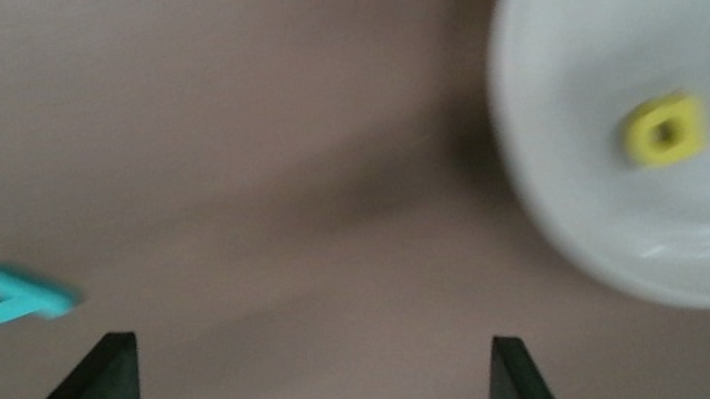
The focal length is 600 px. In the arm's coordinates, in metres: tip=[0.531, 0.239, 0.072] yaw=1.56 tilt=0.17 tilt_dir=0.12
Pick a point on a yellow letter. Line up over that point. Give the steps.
Yellow letter: pixel (664, 132)
Going straight down, the gripper lands at: (325, 227)
Error right in the image ≈ 0.129 m
Error up in the image ≈ 0.038 m
Image right, in the arm's axes = (cos(yaw), sin(yaw)) = (cos(1.56), sin(1.56)) = (0.011, 1.000)
Image up, in the arm's axes = (-sin(yaw), cos(yaw)) = (-1.000, 0.011)
Move = error right × image right + error up × image up = 0.129 × (0.011, 1.000) + 0.038 × (-1.000, 0.011) = (-0.037, 0.129) m
Target = tip + move = (0.531, 0.239) + (-0.037, 0.129) = (0.494, 0.368) m
Distance to move = √((-0.037)² + 0.129²) = 0.134 m
Lined up already (within 0.02 m)? 0.134 ≥ 0.02, so no
